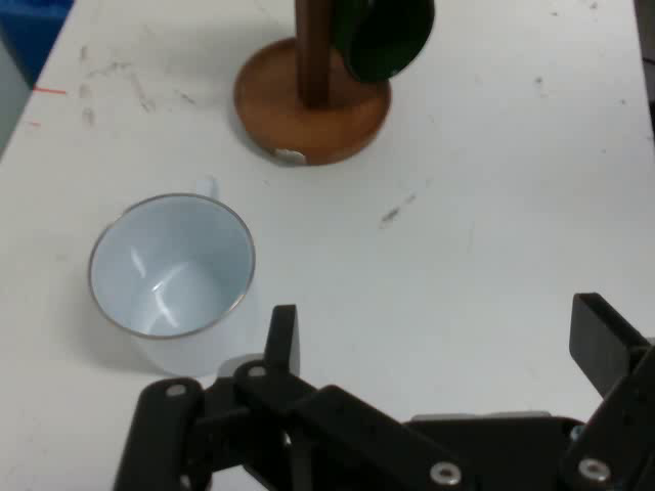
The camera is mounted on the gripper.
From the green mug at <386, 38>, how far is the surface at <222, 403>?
45.4 cm

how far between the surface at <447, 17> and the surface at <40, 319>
49.5 cm

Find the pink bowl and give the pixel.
I can't answer that: there isn't a pink bowl in the photo.

